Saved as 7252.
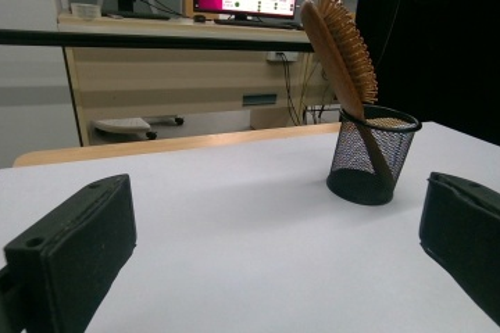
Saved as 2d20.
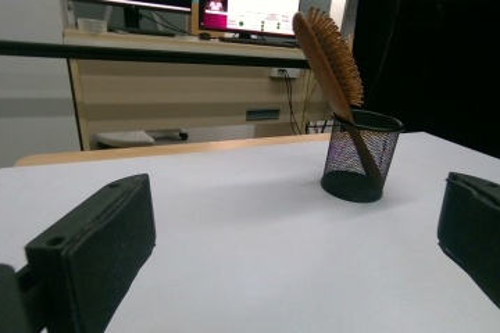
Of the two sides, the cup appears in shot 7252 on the right.
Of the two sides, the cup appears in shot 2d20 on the right.
